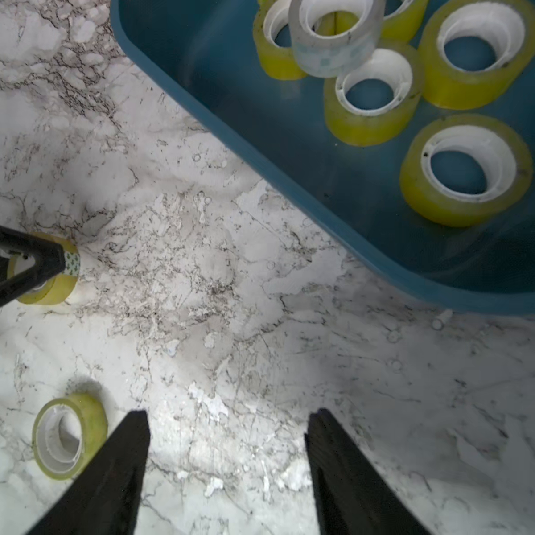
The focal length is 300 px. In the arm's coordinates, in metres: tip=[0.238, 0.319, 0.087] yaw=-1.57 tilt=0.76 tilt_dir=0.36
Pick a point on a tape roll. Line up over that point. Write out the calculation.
Tape roll: at (474, 134)
Going straight down, the gripper lands at: (273, 394)
Error right in the image ~ 0.103 m
Error up in the image ~ 0.115 m
Image right, in the arm's axes = (cos(yaw), sin(yaw)) = (cos(-1.57), sin(-1.57)) = (0.001, -1.000)
Image up, in the arm's axes = (-sin(yaw), cos(yaw)) = (1.000, 0.001)
Move = error right * image right + error up * image up = 0.103 * (0.001, -1.000) + 0.115 * (1.000, 0.001) = (0.115, -0.103) m
Goal = tip + move = (0.238, 0.319) + (0.115, -0.103) = (0.353, 0.216) m
Length of the move = sqrt(0.115**2 + (-0.103)**2) = 0.154 m
Already lined up (within 0.02 m)? 0.154 >= 0.02, so no
